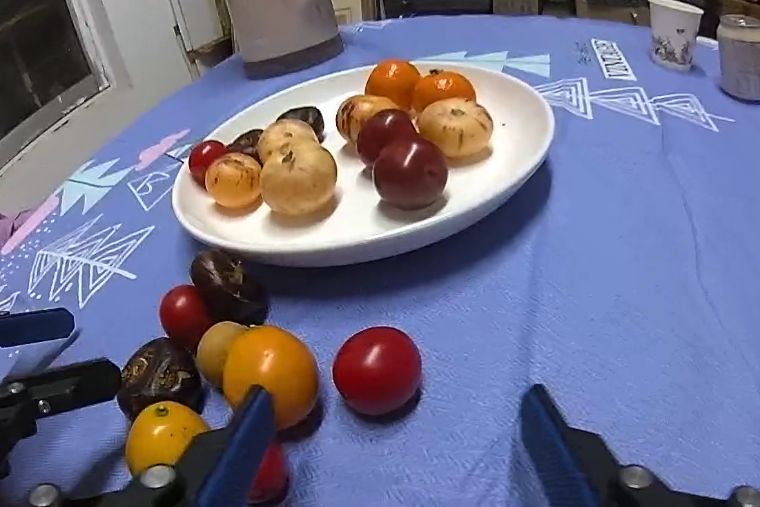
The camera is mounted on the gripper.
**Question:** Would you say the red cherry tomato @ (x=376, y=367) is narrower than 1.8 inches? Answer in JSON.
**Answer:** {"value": true}

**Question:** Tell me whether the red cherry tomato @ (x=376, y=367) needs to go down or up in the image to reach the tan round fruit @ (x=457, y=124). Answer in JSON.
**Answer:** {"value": "up"}

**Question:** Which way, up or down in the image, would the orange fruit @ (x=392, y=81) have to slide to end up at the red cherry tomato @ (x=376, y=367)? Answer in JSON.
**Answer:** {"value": "down"}

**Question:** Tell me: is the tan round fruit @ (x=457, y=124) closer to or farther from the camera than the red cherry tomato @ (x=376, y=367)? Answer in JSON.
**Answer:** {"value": "farther"}

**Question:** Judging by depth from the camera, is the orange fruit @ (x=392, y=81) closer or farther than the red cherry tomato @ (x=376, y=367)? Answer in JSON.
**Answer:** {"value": "farther"}

